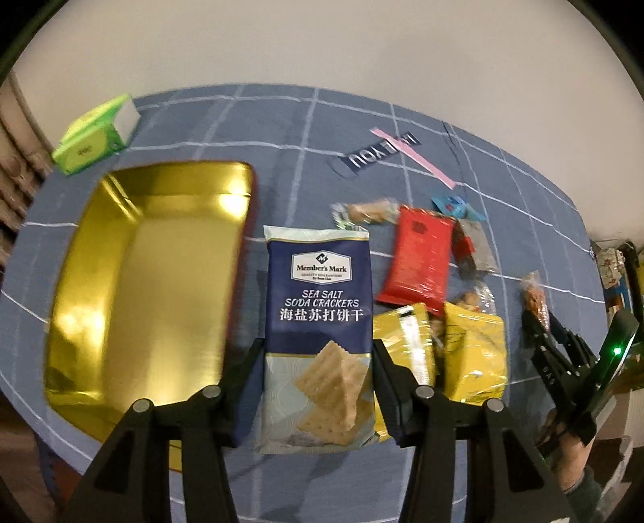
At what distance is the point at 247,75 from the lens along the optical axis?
29.8 centimetres

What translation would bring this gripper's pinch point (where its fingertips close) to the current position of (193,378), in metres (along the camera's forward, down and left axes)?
(0.035, 0.045, 0.097)

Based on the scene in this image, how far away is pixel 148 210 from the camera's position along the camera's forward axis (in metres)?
0.209

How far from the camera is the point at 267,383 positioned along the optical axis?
0.103 m

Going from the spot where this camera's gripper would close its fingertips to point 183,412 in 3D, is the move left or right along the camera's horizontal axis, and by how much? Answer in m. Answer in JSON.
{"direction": "left", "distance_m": 0.042}

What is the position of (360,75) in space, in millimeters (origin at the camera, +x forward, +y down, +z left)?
(293, -323, -69)

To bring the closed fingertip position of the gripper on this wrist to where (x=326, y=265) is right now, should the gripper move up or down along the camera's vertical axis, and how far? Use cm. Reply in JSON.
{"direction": "up", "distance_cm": 4.1}

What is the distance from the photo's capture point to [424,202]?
25.3cm

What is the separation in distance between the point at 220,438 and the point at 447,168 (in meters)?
0.368

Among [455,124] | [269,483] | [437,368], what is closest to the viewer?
[269,483]

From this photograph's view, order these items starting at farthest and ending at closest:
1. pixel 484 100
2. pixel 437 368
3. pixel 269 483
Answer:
pixel 484 100 → pixel 437 368 → pixel 269 483

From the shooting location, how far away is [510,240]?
259 millimetres

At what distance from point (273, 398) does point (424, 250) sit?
181 mm

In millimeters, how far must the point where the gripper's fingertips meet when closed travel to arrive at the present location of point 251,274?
98

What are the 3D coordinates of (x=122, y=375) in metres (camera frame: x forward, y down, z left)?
(0.154, 0.087, 0.171)

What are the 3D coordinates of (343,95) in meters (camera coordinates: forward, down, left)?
(0.321, -0.297, -0.043)

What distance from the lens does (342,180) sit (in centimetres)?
24.9

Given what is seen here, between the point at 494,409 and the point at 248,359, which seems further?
the point at 248,359

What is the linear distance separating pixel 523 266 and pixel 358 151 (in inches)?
10.54

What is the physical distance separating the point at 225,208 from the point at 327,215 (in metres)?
0.099

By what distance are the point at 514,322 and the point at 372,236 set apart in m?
0.199

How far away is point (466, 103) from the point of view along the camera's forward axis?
0.958 ft

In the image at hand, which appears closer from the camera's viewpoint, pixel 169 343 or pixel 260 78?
pixel 169 343

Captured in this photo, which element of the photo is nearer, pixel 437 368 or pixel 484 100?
pixel 437 368

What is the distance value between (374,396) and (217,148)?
0.294 metres

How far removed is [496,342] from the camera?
0.542 ft

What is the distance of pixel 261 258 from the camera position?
0.208 m
